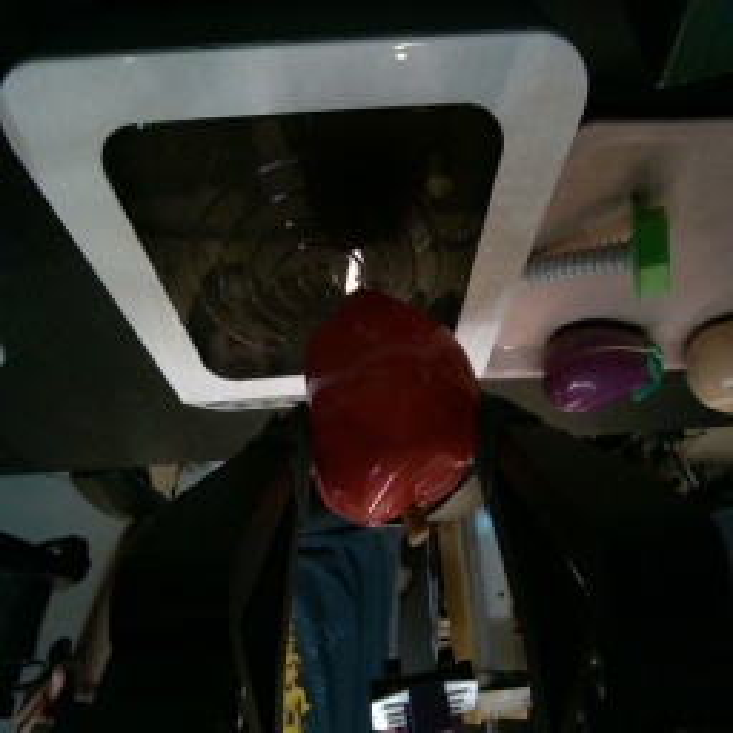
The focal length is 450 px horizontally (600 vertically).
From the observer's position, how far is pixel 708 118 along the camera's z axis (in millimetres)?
173
